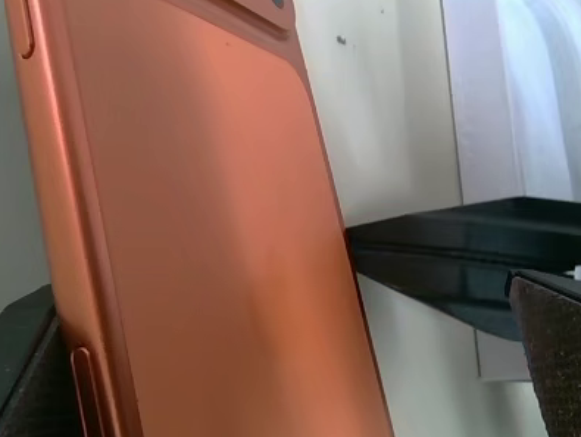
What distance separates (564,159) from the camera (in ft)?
0.82

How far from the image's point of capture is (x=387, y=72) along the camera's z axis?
0.644 ft

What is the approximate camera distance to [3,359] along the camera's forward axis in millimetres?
66

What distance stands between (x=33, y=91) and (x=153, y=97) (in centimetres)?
2.2

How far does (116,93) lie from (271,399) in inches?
2.25

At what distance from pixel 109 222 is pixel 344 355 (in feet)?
0.23

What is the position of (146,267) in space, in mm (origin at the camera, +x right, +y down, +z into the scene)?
(-20, 7, 79)

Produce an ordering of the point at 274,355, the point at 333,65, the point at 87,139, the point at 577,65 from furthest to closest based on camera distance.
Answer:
the point at 577,65 → the point at 333,65 → the point at 274,355 → the point at 87,139

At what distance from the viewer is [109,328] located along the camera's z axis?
70 mm

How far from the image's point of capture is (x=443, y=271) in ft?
0.44

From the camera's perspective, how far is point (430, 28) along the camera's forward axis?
0.720 feet

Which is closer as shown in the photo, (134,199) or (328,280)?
(134,199)

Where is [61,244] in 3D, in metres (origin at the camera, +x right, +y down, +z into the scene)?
(-0.029, 0.003, 0.071)

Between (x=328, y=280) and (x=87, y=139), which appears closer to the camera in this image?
(x=87, y=139)

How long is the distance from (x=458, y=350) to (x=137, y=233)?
133mm

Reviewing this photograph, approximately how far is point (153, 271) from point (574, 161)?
0.744ft

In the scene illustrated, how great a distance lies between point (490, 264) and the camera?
0.432 ft

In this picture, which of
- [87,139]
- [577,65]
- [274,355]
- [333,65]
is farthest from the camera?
[577,65]

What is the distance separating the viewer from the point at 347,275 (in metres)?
0.13

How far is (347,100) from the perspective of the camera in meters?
0.18

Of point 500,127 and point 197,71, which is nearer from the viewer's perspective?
point 197,71

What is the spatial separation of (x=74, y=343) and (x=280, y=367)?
0.04 metres

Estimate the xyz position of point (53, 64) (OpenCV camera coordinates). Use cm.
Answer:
(-3.0, -2.0, 7.4)
